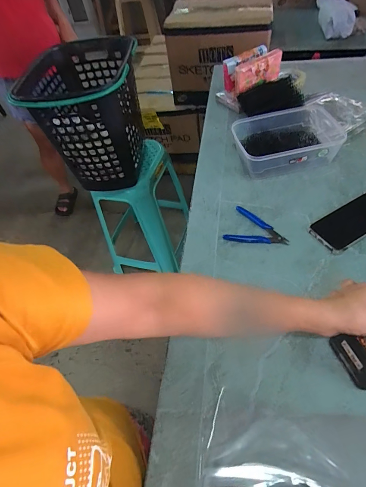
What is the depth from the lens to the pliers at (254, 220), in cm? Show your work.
Edge pixels: (222, 236), (288, 241)
Real span across the view ~ 13.1 cm
Span in the image = sqrt((288 - 222)**2 + (241 - 236)**2) = 66 px
Focal length ~ 290 px
Depth = focal length * real span / span in the image = 290 * 13.1 / 66 = 57.6 cm
